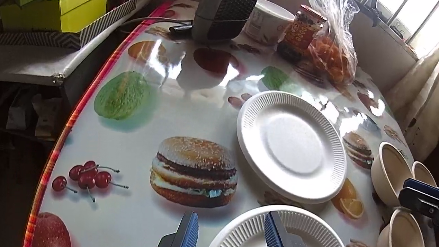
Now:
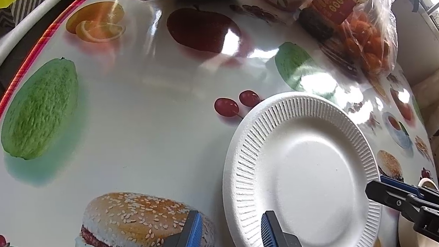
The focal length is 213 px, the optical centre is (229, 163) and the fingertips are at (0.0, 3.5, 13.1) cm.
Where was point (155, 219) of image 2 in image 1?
[201, 149]
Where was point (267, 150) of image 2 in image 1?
[259, 119]
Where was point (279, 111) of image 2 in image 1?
[264, 99]
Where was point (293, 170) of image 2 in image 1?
[277, 131]
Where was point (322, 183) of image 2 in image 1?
[296, 139]
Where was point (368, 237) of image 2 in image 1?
[337, 174]
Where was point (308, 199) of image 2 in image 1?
[289, 146]
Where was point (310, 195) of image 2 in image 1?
[289, 145]
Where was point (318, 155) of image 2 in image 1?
[292, 125]
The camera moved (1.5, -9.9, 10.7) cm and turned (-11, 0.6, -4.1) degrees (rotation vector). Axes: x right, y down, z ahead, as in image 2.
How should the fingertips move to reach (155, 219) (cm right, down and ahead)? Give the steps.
In image 1: (201, 149)
Lens distortion: small
Without the rotation = (201, 149) rotated by (11, -0.6, 4.1) degrees = (200, 105)
Parallax in y = 105 - 219 = -114 px
Pixels from centre = 105 - 163 = -58 px
Depth = (focal length · move down - pixels from centre · move ahead) / parallax = (213 · (-9.9) - (-58) · 10.7) / (-114) = (-2108.7 - (-620.6)) / (-114) = -1488.1 / (-114) = 13.1 cm
Right of the camera ≈ -4.9 cm
Down from the camera ≈ 3.7 cm
From the fingertips = (right, down, depth) - fingertips = (-4.9, 3.7, 13.1) - (0.0, 3.5, 13.1) = (-4.9, 0.2, 0.0) cm
If I closed now, would that point be between the fingertips? maybe
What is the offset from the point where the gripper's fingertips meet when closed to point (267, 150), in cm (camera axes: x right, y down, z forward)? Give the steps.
In image 1: (259, 119)
Lens distortion: small
Without the rotation = (259, 119) rotated by (11, -0.6, 4.1) degrees = (263, 77)
Parallax in y = 77 - 150 = -73 px
Pixels from centre = 77 - 163 = -86 px
Depth = (focal length · move down - pixels from centre · move ahead) / parallax = (213 · (-9.9) - (-86) · 10.7) / (-73) = (-2108.7 - (-920.2)) / (-73) = -1188.5 / (-73) = 16.3 cm
Right of the camera = (x - centre x) · depth / focal length = (267 - 229) · 16.3 / 213 = 2.9 cm
Down from the camera = (y - centre y) · depth / focal length = (150 - 163) · 16.3 / 213 = -1.0 cm
From the fingertips = (right, down, depth) - fingertips = (2.9, -1.0, 16.3) - (0.0, 3.5, 13.1) = (2.9, -4.5, 3.2) cm
If I closed now, would that point be between the fingertips? no
